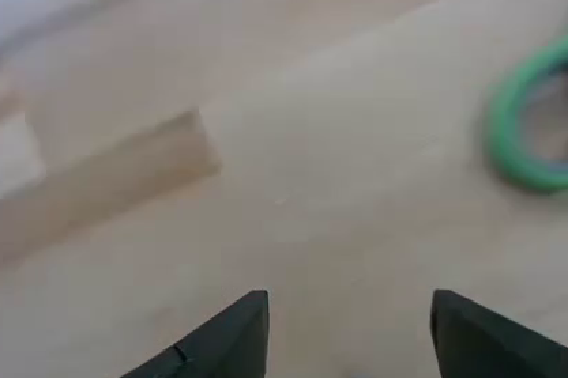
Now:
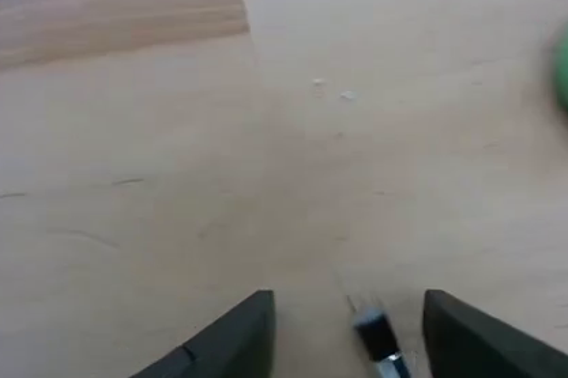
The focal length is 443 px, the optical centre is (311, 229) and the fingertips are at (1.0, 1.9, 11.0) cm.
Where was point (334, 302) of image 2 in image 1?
out of view
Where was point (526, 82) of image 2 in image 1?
[465, 155]
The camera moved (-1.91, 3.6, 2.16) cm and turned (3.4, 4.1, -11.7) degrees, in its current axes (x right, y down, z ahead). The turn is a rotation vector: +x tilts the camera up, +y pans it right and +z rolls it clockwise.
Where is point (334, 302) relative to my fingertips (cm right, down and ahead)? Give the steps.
Match in image 1: out of view, so can't triangulate
Depth ~ 11.3 cm
Right of the camera = (x - centre x) * depth / focal length = (334 - 311) * 11.3 / 443 = 0.6 cm
Down from the camera = (y - centre y) * depth / focal length = (302 - 229) * 11.3 / 443 = 1.9 cm
Offset = (right, down, depth) - fingertips = (0.6, 1.9, 11.3) - (1.0, 1.9, 11.0) = (-0.4, 0.0, 0.3) cm
If I closed now, would that point be between the fingertips? yes
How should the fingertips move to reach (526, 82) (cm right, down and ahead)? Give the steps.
Match in image 1: (465, 155)
Lens distortion: small
Corrected for the turn = (465, 155) rotated by (-3.4, -4.1, 11.7) degrees = (438, 212)
Disparity in y = 212 - 82 = 130 px
Pixels from centre = 212 - 229 = -17 px
Depth = (focal length * move down - pixels from centre * move ahead) / disparity = (443 * 3.6 - (-17) * 2.16) / 130 = (1594.8 - (-36.72)) / 130 = 1631.52 / 130 = 12.6 cm
Right of the camera = (x - centre x) * depth / focal length = (526 - 311) * 12.6 / 443 = 6.1 cm
Down from the camera = (y - centre y) * depth / focal length = (82 - 229) * 12.6 / 443 = -4.2 cm
Offset = (right, down, depth) - fingertips = (6.1, -4.2, 12.6) - (1.0, 1.9, 11.0) = (5.1, -6.1, 1.6) cm
If I closed now, would that point be between the fingertips? no
